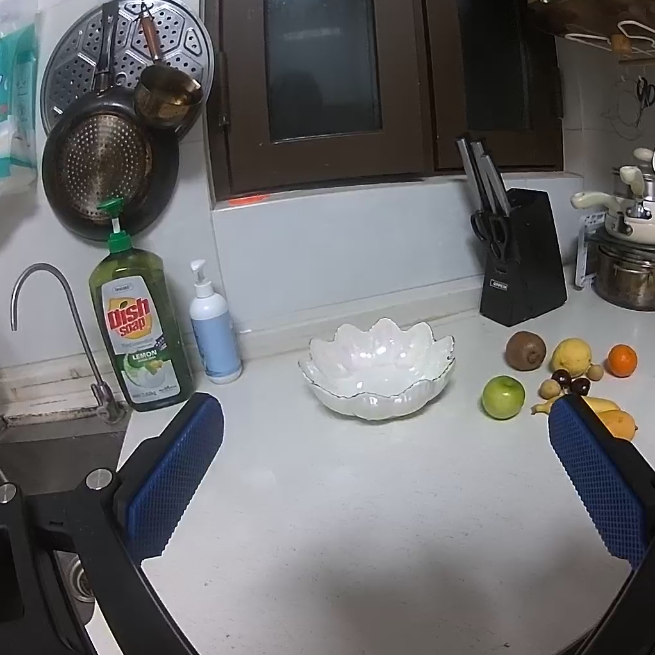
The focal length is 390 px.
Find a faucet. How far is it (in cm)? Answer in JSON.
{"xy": [110, 408], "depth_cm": 45.6}
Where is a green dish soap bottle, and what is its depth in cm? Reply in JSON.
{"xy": [132, 304], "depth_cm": 43.1}
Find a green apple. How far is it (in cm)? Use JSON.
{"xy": [502, 399], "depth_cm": 42.3}
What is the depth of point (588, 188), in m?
0.810
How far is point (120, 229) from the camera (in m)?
0.467
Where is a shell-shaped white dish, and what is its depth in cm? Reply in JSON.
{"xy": [377, 373], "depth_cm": 54.5}
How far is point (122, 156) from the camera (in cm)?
43.0
